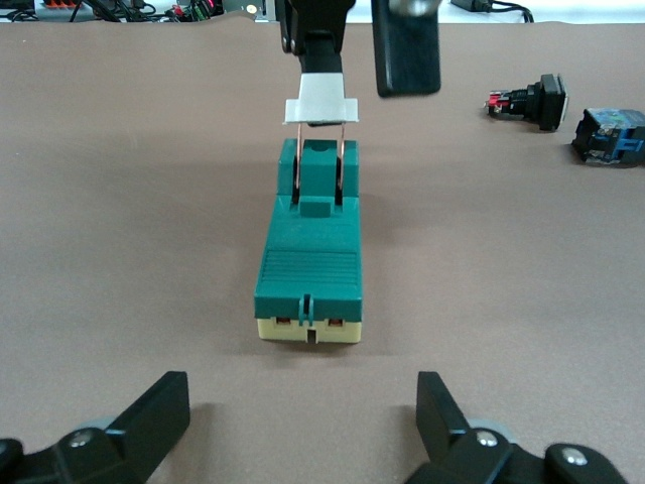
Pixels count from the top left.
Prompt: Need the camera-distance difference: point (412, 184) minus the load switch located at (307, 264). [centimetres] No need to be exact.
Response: 10

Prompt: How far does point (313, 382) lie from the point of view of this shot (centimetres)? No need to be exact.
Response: 15

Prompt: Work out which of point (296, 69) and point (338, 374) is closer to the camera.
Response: point (338, 374)

